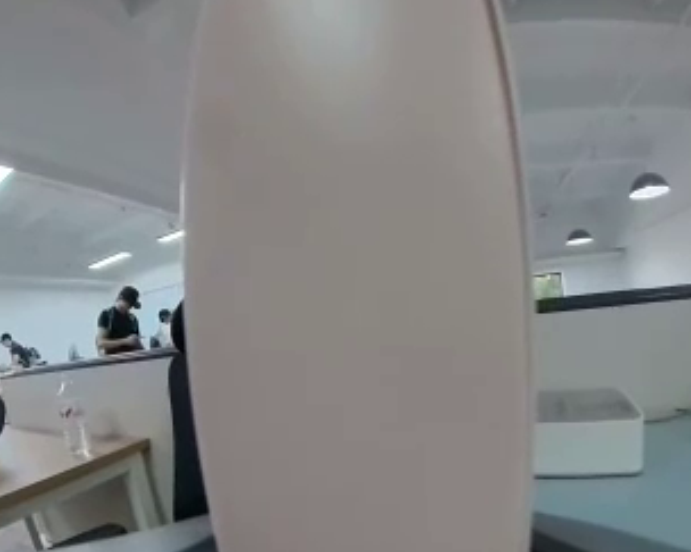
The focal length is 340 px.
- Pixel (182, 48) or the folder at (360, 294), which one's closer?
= folder at (360, 294)
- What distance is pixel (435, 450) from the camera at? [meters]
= 0.051
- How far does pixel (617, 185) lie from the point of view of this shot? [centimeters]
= 429.7
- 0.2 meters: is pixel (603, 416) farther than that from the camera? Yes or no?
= Yes.
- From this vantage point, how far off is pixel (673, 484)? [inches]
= 10.5
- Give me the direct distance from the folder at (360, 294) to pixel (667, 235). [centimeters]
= 578.0
